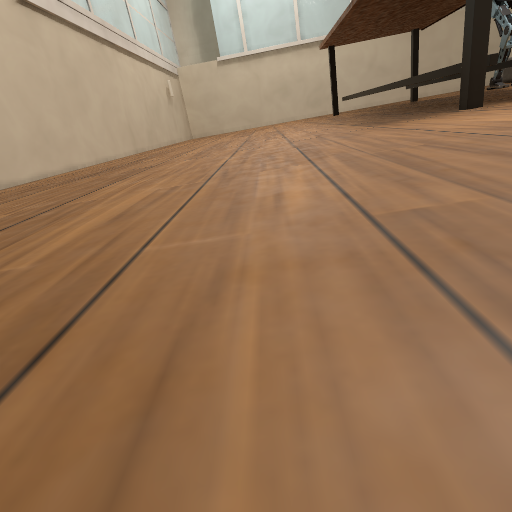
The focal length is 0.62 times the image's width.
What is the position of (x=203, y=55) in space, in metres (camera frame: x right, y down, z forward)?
(-0.921, -3.518, 5.694)

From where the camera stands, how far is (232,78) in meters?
5.049

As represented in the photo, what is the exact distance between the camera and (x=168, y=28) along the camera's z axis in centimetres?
509.4

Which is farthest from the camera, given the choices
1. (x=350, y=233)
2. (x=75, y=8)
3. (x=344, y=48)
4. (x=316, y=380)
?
(x=344, y=48)

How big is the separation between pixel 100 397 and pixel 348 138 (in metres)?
1.025

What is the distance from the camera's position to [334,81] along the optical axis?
3.607 m

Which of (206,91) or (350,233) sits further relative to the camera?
(206,91)

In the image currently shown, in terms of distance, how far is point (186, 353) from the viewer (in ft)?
0.513

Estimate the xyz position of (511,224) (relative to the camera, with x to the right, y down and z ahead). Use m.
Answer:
(0.180, -0.022, 0.229)

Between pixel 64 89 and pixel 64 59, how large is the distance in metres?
0.234

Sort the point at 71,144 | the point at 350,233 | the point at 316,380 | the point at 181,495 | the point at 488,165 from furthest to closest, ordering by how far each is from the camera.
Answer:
the point at 71,144 → the point at 488,165 → the point at 350,233 → the point at 316,380 → the point at 181,495

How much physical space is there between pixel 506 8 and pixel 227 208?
145.64 inches

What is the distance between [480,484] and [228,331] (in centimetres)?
11.2

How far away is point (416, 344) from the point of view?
13.6 centimetres

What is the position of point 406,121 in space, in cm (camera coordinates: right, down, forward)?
(57.2, -51.1, 123.3)

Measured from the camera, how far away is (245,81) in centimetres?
506.0

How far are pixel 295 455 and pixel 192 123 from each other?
5774mm

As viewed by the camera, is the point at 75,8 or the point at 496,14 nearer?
the point at 75,8

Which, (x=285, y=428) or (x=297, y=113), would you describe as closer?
(x=285, y=428)

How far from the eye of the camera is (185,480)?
9.9 centimetres

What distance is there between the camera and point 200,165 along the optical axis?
3.301 feet

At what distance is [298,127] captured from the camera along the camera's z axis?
2441 mm

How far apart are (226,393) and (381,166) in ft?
1.538
